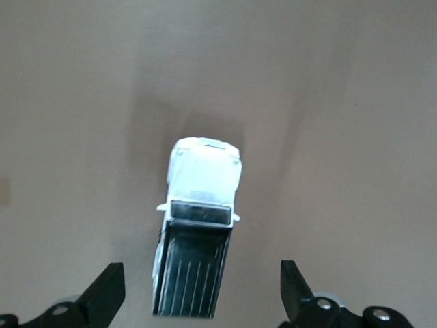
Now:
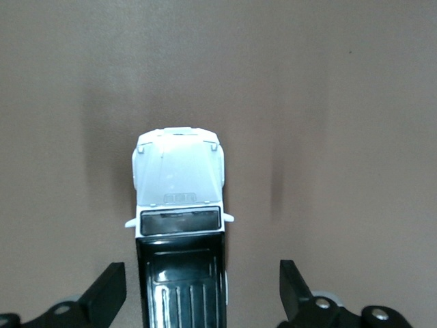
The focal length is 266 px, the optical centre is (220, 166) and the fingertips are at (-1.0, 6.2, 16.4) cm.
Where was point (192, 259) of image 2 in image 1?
[204, 243]
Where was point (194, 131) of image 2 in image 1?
[223, 145]
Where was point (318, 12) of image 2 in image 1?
[338, 68]
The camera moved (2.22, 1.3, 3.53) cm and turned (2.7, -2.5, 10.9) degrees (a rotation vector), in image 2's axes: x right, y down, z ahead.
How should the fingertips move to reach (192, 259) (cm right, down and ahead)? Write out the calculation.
Match in image 1: (204, 243)
Lens distortion: small
Corrected for the turn = (204, 243) rotated by (-2.7, 2.5, -10.9) degrees = (232, 257)
Shift in x = 232 - 192 = 40 px
Pixels from centre = 232 - 220 = 12 px
Depth = (focal length · move right - pixels from centre · move ahead) / shift = (266 · 2.22 - 12 · 3.53) / 40 = (590.52 - 42.36) / 40 = 548.16 / 40 = 13.7 cm
Right of the camera = (x - centre x) · depth / focal length = (192 - 220) · 13.7 / 266 = -1.4 cm
Down from the camera = (y - centre y) · depth / focal length = (259 - 166) · 13.7 / 266 = 4.8 cm
From the fingertips = (right, down, depth) - fingertips = (-1.4, 4.8, 13.7) - (-1.0, 6.2, 16.4) = (-0.4, -1.4, -2.7) cm
Between the fingers? maybe
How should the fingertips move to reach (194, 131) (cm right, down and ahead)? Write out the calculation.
Match in image 1: (223, 145)
Lens distortion: small
Corrected for the turn = (223, 145) rotated by (-2.7, 2.5, -10.9) degrees = (232, 156)
Shift in x = 232 - 194 = 38 px
Pixels from centre = 232 - 220 = 12 px
Depth = (focal length · move right - pixels from centre · move ahead) / shift = (266 · 2.22 - 12 · 3.53) / 38 = (590.52 - 42.36) / 38 = 548.16 / 38 = 14.4 cm
Right of the camera = (x - centre x) · depth / focal length = (194 - 220) · 14.4 / 266 = -1.4 cm
Down from the camera = (y - centre y) · depth / focal length = (131 - 166) · 14.4 / 266 = -1.9 cm
From the fingertips = (right, down, depth) - fingertips = (-1.4, -1.9, 14.4) - (-1.0, 6.2, 16.4) = (-0.4, -8.1, -2.0) cm
Between the fingers? no
